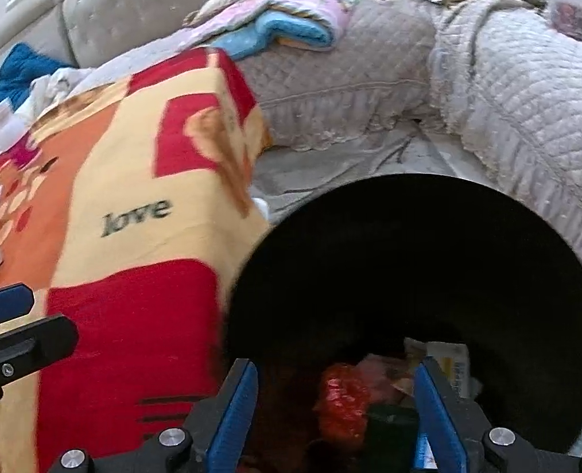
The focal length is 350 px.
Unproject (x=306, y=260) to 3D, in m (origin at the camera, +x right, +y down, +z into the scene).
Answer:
(0.010, 0.016, 0.233)

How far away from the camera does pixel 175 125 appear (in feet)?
1.023

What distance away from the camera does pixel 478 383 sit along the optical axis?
0.865ft

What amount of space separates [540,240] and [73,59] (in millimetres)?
1968

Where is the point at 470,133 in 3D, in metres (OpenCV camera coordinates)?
(0.475, -0.293, 0.846)

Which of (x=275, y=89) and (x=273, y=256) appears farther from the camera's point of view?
(x=275, y=89)

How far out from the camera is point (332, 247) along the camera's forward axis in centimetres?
23.8

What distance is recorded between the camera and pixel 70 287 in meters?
0.192

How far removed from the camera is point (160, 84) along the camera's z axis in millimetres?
422

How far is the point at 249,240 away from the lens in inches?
10.66

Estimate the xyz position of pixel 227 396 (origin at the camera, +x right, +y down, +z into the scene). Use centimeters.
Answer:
(-1.9, 4.4, 9.1)

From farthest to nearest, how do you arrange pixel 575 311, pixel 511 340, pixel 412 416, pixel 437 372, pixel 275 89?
pixel 275 89
pixel 412 416
pixel 511 340
pixel 575 311
pixel 437 372

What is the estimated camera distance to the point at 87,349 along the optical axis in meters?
0.159

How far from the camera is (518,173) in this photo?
2.107 feet

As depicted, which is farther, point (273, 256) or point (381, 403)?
point (381, 403)

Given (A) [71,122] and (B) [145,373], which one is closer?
(B) [145,373]

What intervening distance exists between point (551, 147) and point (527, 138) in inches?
3.38

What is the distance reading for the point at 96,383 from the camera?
0.145 meters

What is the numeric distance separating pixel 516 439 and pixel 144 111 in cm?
41.7

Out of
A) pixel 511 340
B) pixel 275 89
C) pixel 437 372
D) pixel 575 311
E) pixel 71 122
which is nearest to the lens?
pixel 437 372

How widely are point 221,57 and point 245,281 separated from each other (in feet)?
1.346

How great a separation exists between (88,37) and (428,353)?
72.31 inches

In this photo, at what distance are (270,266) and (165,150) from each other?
14.7cm
